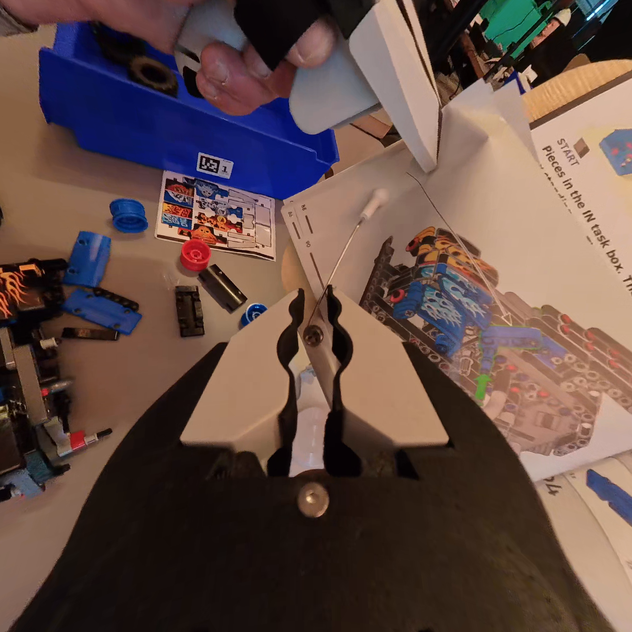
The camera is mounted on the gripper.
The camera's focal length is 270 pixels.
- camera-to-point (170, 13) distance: 13.4 cm.
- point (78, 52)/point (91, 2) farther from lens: Point (78, 52).
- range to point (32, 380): 17.1 cm.
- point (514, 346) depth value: 11.6 cm.
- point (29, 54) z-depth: 29.8 cm.
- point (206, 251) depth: 30.7 cm.
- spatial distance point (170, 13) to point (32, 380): 22.6 cm.
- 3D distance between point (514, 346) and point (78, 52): 48.3 cm.
